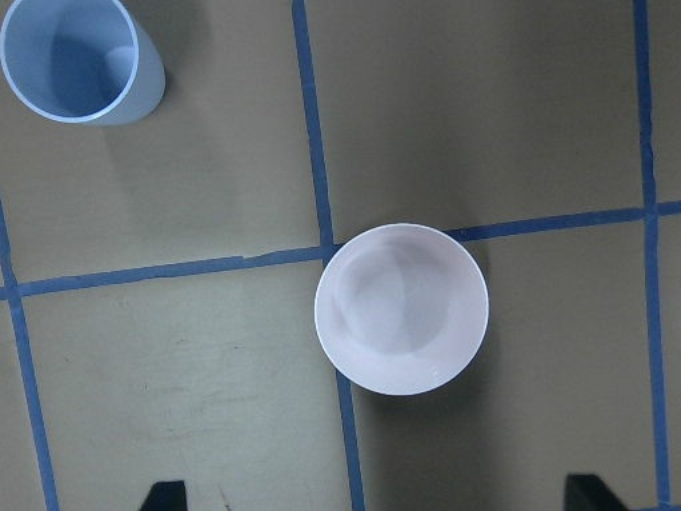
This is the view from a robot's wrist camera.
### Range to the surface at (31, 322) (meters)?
approximately 0.463 m

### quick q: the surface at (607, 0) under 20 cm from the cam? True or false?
false

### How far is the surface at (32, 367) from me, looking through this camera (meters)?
approximately 0.467 m

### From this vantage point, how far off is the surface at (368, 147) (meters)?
approximately 0.455 m

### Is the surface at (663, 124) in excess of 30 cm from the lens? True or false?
true

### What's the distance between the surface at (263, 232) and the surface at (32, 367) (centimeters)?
approximately 20.6 cm

